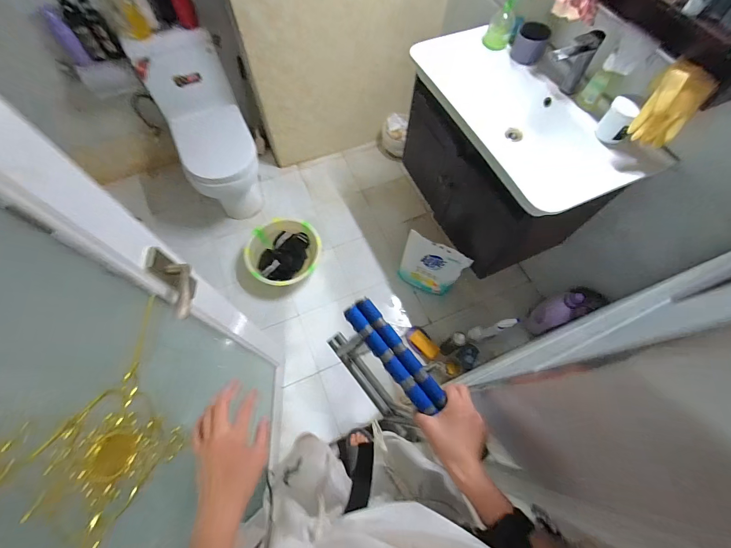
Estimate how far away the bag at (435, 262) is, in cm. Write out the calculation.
Endpoints: (407, 237), (469, 267)
Physical span ≈ 32.6 cm
Span in pixels = √((469 − 407)² + (267 − 237)²) = 69 px
Focal length ≈ 320 px
Depth = focal length × physical span ÷ span in pixels = 320 × 32.6 ÷ 69 = 151.2 cm
